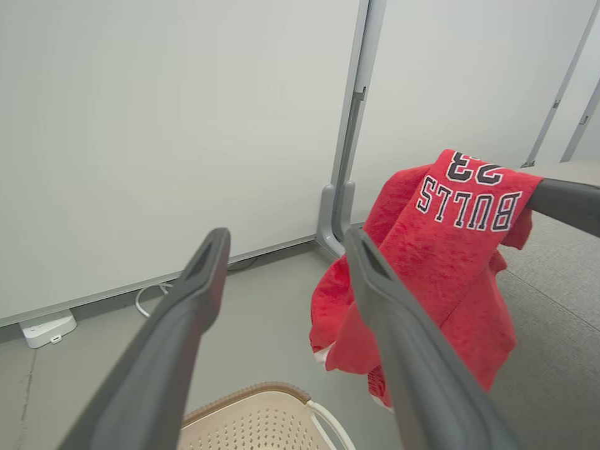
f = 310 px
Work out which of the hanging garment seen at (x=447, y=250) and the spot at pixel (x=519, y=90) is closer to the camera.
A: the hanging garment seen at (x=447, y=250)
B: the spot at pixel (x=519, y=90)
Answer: A
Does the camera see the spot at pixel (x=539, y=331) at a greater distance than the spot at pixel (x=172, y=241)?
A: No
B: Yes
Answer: A
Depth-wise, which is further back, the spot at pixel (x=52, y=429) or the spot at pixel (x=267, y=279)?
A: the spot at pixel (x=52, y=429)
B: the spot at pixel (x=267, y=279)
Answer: B
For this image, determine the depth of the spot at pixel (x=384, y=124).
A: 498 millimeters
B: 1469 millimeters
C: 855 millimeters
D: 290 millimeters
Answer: C
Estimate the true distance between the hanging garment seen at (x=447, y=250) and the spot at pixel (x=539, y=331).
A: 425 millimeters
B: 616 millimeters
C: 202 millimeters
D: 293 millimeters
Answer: D
